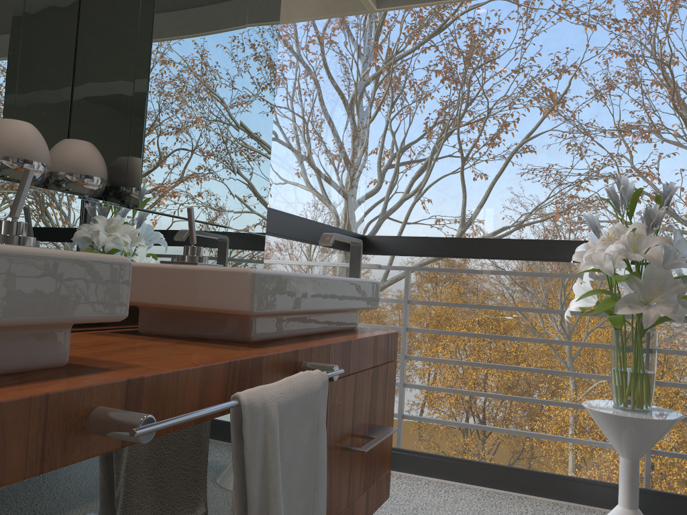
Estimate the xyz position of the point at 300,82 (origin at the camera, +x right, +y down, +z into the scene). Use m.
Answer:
(-0.31, -1.24, 4.37)

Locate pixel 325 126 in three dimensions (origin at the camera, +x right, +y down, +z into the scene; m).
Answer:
(-0.14, -0.97, 4.61)

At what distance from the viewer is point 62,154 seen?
1270mm

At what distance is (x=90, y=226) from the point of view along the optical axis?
1254mm

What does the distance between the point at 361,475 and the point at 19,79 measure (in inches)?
48.7

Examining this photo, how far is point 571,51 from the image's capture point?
460cm

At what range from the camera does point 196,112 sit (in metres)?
1.55

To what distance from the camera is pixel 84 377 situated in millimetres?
705

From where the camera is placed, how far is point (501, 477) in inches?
100

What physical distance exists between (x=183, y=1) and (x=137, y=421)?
1188mm

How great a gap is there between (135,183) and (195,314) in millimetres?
364

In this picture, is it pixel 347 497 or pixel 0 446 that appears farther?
pixel 347 497

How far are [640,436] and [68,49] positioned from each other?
1993mm

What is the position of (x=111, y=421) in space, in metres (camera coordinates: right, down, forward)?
(-0.25, 0.18, 0.64)

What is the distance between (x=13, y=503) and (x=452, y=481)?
90.0 inches

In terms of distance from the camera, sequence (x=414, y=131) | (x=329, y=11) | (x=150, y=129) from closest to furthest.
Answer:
(x=150, y=129), (x=414, y=131), (x=329, y=11)

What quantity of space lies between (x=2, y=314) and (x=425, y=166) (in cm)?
1648

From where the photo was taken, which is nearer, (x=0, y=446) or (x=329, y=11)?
(x=0, y=446)

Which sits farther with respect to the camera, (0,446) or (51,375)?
(51,375)

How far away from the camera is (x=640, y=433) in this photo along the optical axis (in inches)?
74.0

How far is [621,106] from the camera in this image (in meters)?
4.30

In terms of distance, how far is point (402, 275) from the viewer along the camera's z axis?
15100 mm

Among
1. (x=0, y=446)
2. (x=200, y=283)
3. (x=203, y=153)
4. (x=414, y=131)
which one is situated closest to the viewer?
(x=0, y=446)
